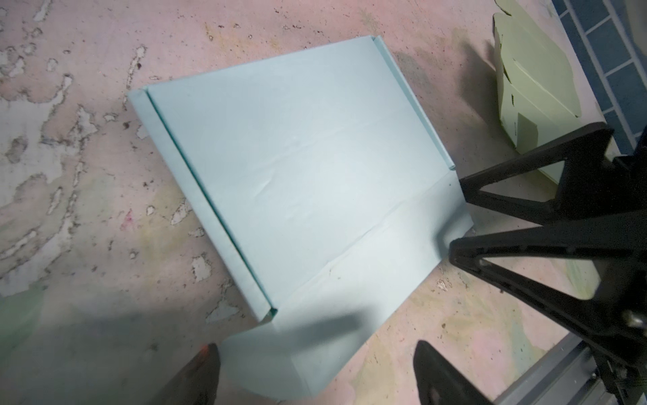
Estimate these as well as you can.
**Question:** At what distance from the camera does the spot at pixel (239,301) appear, in inches? Digits only.
**Answer:** 5.0

**Question:** What distance separates the spot at pixel (344,377) from the spot at pixel (239,301), in inches? Digits only.
**Answer:** 3.0

**Question:** quick q: the spot at pixel (72,286) farther from cam than the spot at pixel (344,377)? Yes or no?
**Answer:** no

**Question:** Of the two, the spot at pixel (466,191) and the spot at pixel (375,225), which is closest to the camera?
**Answer:** spot at pixel (375,225)

**Question:** Work out how far the spot at pixel (262,67) is from the camera's viewpoint. Report lengths in inches. Digits only.
**Answer:** 4.7

**Question:** Tell me how far it is between the spot at pixel (262,67) and the spot at pixel (72,286). Report lengths in inches. Digits only.
**Answer:** 5.2

**Question:** Estimate the distance that separates the spot at pixel (345,250) and the spot at pixel (466,191). Report lengths in inches. Digits only.
**Answer:** 5.0

**Question:** Estimate the distance between the camera and the spot at pixel (345,250). Report lengths in inches. Digits only.
**Answer:** 4.5

